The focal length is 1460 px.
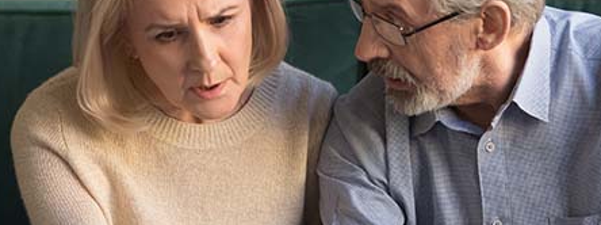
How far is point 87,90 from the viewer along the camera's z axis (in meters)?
1.81

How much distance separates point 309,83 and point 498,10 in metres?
0.33

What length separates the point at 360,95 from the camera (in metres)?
1.92

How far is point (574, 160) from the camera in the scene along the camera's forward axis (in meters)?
1.81

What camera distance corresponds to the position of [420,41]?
1.75m

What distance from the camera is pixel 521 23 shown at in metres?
1.79

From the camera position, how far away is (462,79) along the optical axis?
5.85 feet

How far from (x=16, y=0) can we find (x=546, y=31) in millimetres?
896

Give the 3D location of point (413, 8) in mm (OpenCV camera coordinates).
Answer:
(134, -123, 1729)

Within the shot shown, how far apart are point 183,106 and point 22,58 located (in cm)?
52

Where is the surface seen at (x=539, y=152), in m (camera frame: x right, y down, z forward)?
(0.30, 0.05, 1.82)

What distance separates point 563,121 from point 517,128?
2.3 inches

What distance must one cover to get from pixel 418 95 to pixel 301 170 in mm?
229

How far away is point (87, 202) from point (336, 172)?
0.32 meters

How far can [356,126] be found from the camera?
1.89m

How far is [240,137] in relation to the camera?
1.90 metres

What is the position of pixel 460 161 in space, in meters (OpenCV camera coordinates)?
(0.20, 0.06, 1.86)

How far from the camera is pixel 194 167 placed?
1.89 meters
